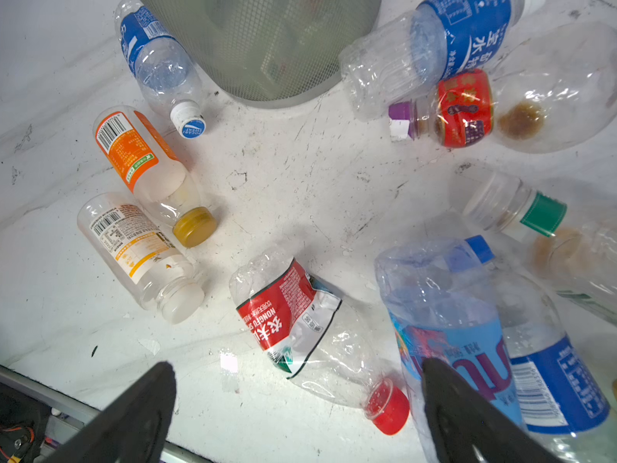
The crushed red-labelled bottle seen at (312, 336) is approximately 81 millimetres in width.
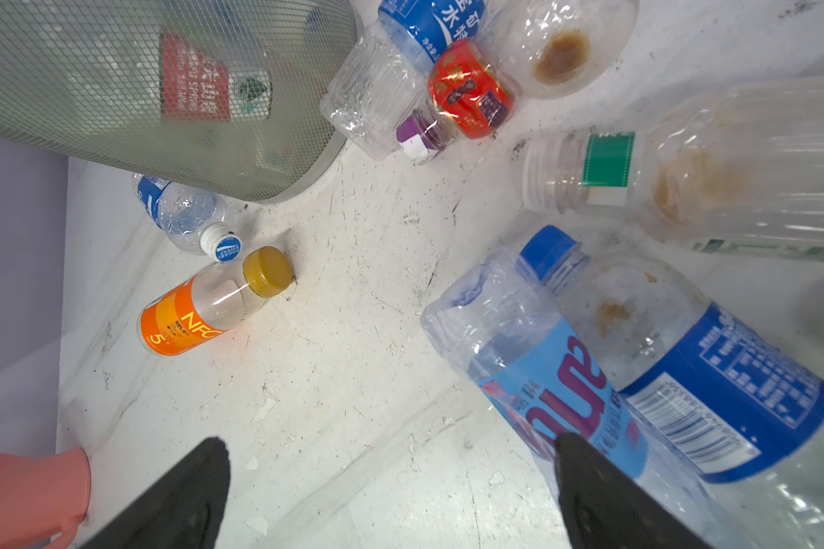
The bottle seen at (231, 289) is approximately 55 millimetres in width.
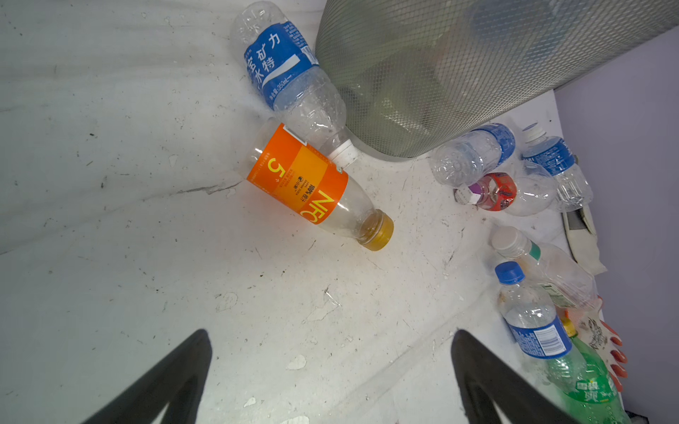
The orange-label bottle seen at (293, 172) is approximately 73 millimetres in width.
